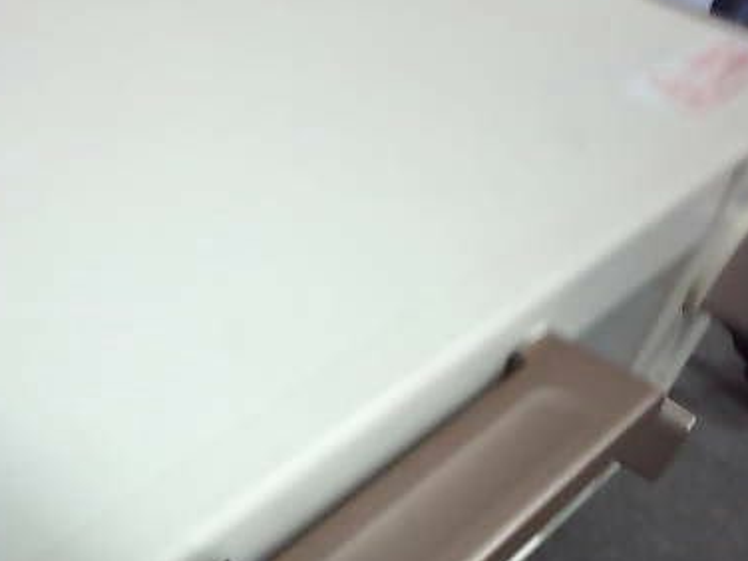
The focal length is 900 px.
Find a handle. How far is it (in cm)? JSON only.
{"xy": [488, 484], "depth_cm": 16.3}
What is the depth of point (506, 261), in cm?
18.5
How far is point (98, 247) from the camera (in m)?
0.18
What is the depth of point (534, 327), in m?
0.19
